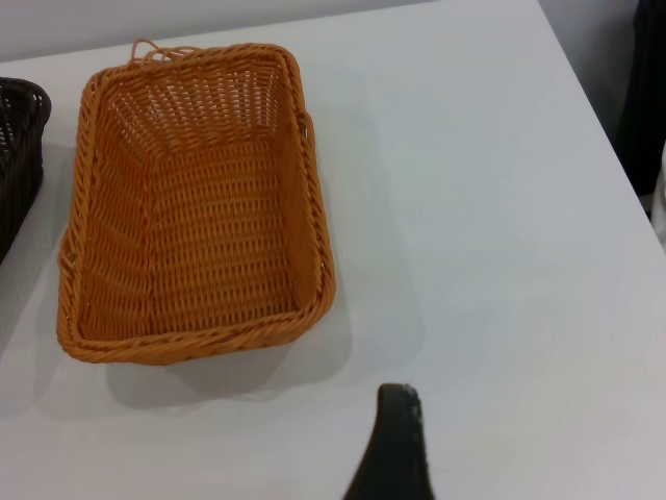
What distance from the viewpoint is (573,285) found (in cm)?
51.7

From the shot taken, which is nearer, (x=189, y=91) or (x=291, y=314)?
(x=291, y=314)

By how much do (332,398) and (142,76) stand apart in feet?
1.112

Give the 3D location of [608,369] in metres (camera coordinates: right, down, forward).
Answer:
(0.209, 0.085, 0.476)

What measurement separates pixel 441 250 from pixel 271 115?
21.5 centimetres

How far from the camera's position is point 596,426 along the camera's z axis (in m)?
0.453

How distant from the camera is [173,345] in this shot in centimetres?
42.0

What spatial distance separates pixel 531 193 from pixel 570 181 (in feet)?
0.126

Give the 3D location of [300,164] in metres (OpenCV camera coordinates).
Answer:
(-0.022, -0.074, 0.514)

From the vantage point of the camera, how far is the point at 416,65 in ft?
2.202

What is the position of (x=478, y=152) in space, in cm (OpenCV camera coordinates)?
(14.2, -9.7, 60.0)

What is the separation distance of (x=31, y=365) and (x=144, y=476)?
139 millimetres

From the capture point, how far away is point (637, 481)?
0.429 metres

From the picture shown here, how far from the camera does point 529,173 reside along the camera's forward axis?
583 millimetres

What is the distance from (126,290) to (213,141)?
184 millimetres

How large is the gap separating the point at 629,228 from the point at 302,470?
33.9 cm

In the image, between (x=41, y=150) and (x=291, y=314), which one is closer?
(x=291, y=314)

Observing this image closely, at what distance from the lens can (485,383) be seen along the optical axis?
0.477 meters

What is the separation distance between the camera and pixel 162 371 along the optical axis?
0.502 m

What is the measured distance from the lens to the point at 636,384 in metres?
0.468

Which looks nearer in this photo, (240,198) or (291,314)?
(291,314)
